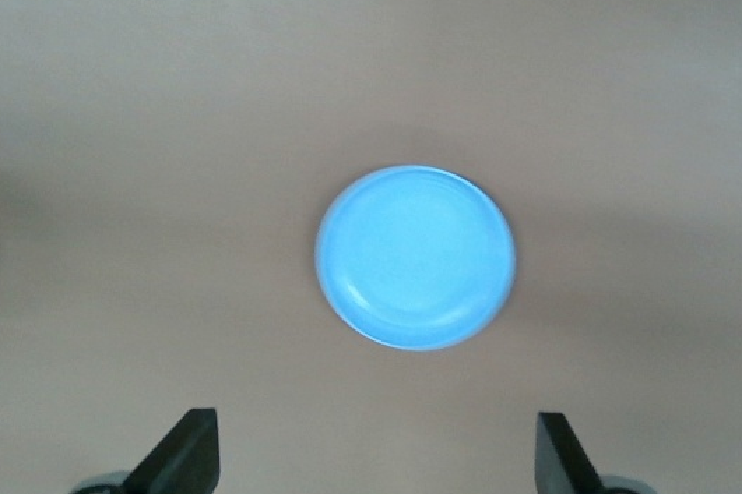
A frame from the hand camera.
Question: Measure the gap from the fingertips to the blue plate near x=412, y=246.
Answer: My estimate: 409 millimetres.

